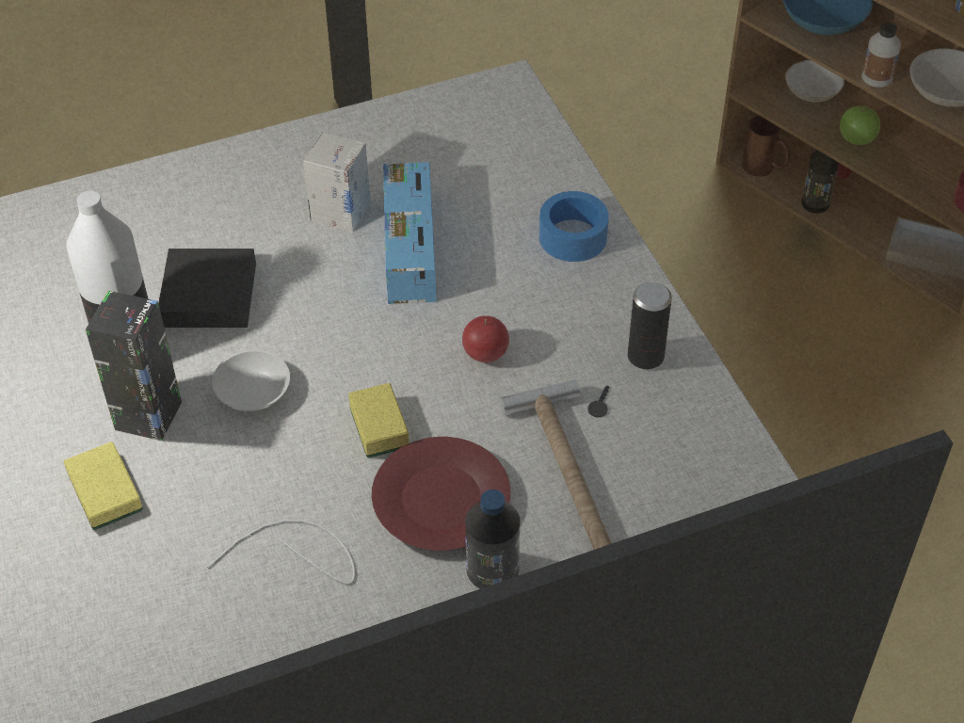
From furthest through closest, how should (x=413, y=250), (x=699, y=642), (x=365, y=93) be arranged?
(x=365, y=93) → (x=413, y=250) → (x=699, y=642)

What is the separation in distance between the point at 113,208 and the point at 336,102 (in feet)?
3.966

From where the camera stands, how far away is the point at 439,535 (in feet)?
6.874

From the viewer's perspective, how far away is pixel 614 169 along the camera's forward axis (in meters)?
3.495

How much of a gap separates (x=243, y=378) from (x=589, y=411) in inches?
19.43

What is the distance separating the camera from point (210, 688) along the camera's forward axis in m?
1.572

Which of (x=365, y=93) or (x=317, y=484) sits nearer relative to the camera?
(x=317, y=484)

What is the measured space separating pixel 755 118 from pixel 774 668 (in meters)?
1.681

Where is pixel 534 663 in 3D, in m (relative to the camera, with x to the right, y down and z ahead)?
(0.058, 0.333, 1.765)

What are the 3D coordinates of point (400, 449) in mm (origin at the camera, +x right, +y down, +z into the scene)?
(-111, 120, 2176)

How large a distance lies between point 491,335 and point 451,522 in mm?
291

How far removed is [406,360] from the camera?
7.548 feet

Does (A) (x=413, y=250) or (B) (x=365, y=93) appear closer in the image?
(A) (x=413, y=250)

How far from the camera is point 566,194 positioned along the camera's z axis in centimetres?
245.0

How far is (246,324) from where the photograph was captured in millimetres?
2335

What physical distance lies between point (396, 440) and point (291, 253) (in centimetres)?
41.6

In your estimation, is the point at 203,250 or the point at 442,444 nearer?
the point at 442,444

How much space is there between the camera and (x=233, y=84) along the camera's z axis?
3.685 metres

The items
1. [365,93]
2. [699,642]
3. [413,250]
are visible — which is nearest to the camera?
[699,642]

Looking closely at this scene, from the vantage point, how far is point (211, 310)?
2320mm

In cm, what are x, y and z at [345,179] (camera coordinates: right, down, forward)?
(-20.3, -27.1, 238.2)

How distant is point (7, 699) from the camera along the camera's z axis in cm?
195.4

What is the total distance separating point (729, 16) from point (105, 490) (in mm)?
2268
